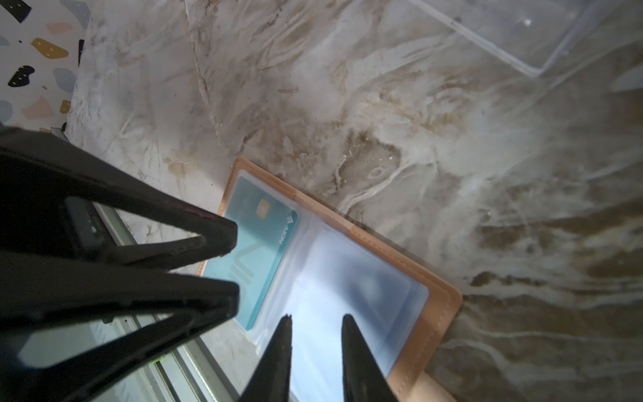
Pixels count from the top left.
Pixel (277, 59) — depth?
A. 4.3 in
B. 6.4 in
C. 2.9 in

B. 6.4 in

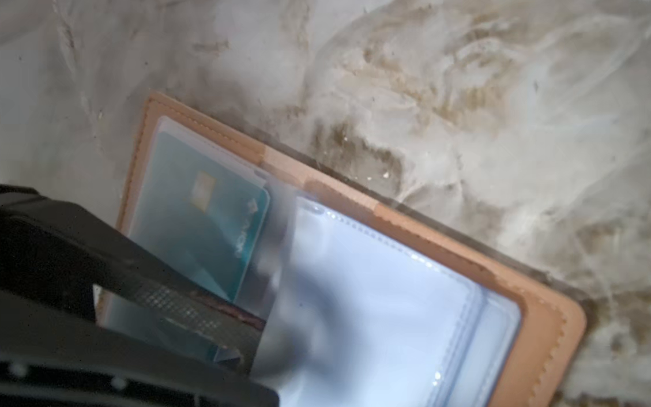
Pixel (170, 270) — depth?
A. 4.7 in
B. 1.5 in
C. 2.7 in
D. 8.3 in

A. 4.7 in

